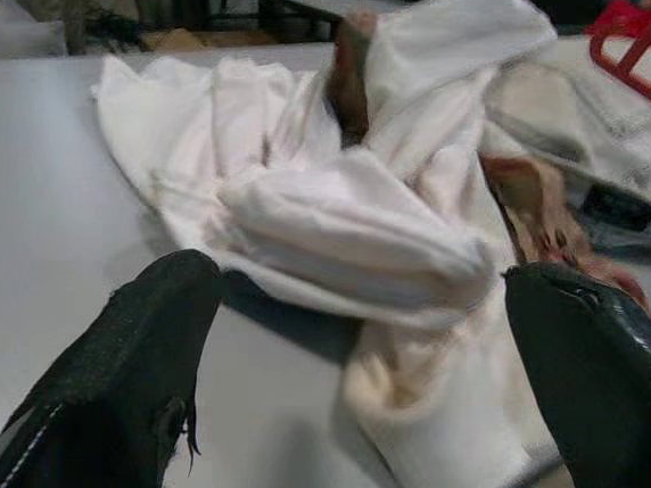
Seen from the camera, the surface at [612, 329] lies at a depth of 69 mm.
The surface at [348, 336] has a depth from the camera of 222 mm.
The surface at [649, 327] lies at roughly 68 mm from the camera.
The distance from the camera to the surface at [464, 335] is 189 mm.
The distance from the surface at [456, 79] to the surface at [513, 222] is 115 mm.
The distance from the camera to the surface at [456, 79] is 317 mm.
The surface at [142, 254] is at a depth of 274 mm.
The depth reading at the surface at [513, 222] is 263 mm.
